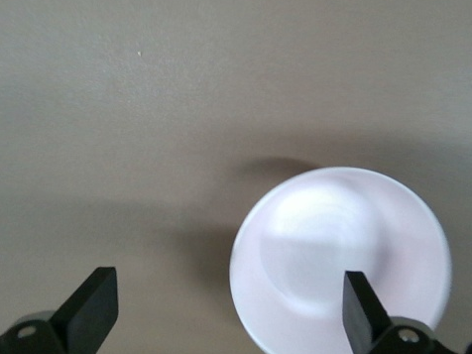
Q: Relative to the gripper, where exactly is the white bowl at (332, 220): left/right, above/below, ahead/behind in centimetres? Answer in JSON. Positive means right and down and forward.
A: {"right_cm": 6.0, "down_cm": -0.9, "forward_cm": 8.2}
